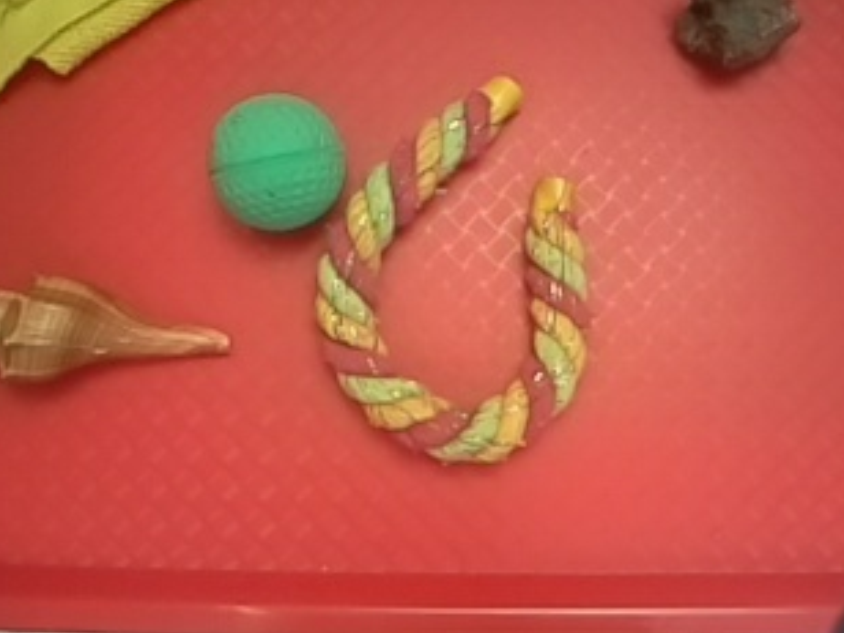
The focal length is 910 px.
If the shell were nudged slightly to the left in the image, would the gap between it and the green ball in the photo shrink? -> No.
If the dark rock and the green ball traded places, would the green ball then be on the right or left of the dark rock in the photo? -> Right.
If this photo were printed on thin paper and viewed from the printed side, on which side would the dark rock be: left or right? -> Right.
